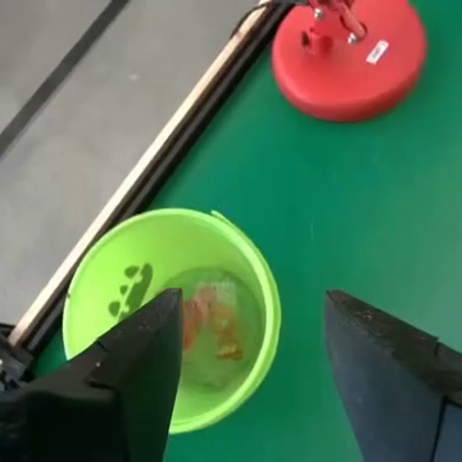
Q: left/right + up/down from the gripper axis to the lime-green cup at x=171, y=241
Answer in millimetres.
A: 48 millimetres to the left, then 66 millimetres down
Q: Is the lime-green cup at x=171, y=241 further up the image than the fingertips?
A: yes
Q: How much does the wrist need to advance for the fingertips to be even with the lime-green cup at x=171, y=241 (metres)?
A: 0.221 metres
